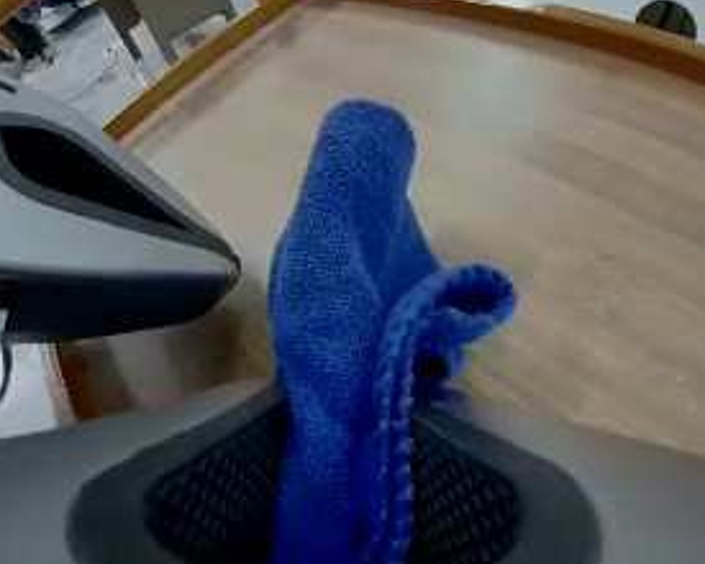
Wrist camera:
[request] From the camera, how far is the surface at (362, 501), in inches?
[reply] 3.7 in.
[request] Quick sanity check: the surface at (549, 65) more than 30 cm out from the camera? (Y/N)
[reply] N
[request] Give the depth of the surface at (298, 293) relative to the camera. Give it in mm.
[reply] Maybe 100 mm.
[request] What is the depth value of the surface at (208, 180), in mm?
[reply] Close to 190 mm.
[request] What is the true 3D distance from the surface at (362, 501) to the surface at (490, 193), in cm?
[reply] They're about 11.0 cm apart.
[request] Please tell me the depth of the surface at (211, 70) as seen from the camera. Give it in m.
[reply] 0.251 m or so.
